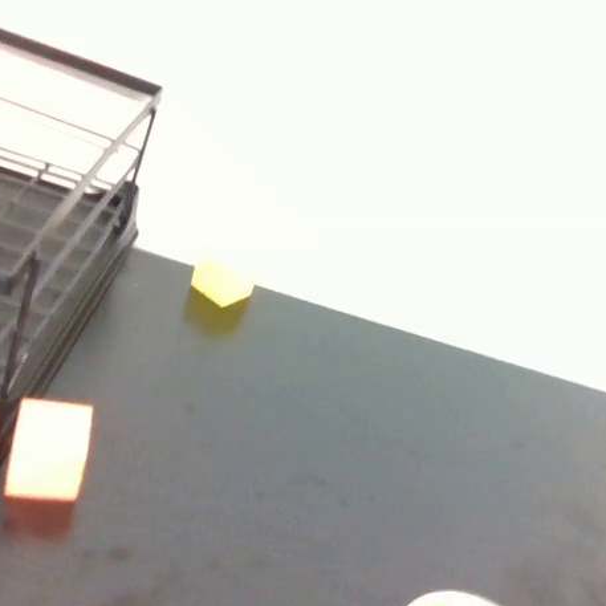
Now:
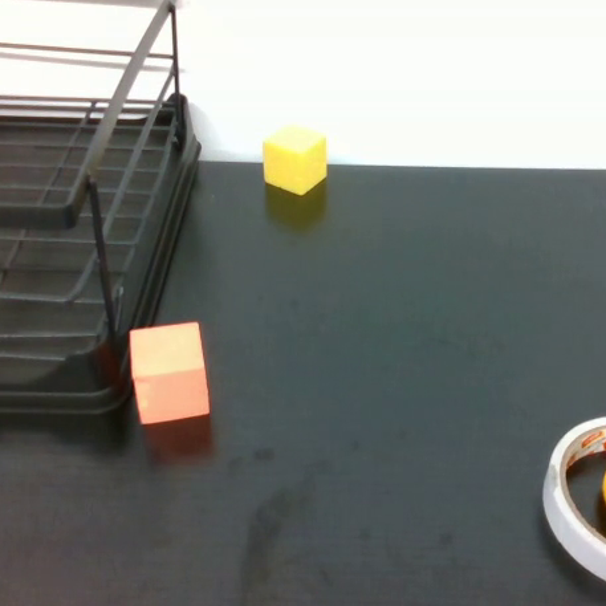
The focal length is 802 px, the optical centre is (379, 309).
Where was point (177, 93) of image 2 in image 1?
[132, 182]
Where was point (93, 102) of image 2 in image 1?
[47, 165]
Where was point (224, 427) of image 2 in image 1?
[87, 517]
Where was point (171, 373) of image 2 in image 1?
[51, 451]
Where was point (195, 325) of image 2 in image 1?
[89, 409]
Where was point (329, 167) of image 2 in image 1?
[255, 288]
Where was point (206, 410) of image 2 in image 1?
[73, 496]
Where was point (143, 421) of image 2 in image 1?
[7, 491]
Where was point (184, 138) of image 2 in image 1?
[126, 223]
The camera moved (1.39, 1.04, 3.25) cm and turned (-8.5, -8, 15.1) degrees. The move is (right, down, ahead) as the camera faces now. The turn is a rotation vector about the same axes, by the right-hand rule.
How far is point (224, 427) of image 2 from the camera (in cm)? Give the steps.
Match in image 1: (87, 517)
Lens distortion: small
With the camera's turn undone = (87, 517) rotated by (8.5, 8, -15.1) degrees = (259, 440)
Disparity in x = 259 - 224 = 35 px
Pixels from centre = 259 - 379 = -120 px
Depth = (focal length * move right - pixels from centre * move ahead) / disparity = (802 * 1.39 - (-120) * 3.25) / 35 = (1114.78 - (-390)) / 35 = 1504.78 / 35 = 43.0 cm
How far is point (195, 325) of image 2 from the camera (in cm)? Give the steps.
Match in image 1: (89, 409)
Lens distortion: small
With the camera's turn undone = (89, 409) rotated by (8.5, 8, -15.1) degrees = (231, 343)
Disparity in x = 231 - 195 = 36 px
Pixels from centre = 231 - 379 = -148 px
Depth = (focal length * move right - pixels from centre * move ahead) / disparity = (802 * 1.39 - (-148) * 3.25) / 36 = (1114.78 - (-481)) / 36 = 1595.78 / 36 = 44.3 cm
